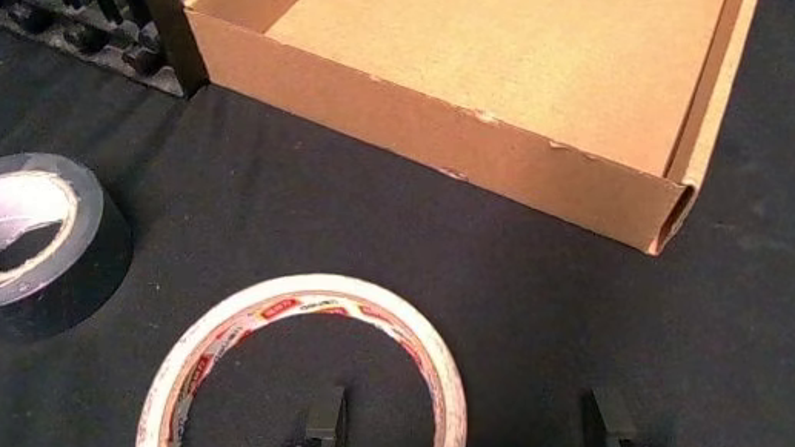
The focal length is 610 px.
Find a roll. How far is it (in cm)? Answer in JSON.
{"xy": [48, 288], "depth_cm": 17.5}
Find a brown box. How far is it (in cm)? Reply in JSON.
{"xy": [520, 19], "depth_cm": 28.8}
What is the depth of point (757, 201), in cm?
23.1
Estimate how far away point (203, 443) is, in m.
0.176
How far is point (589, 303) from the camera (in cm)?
20.5
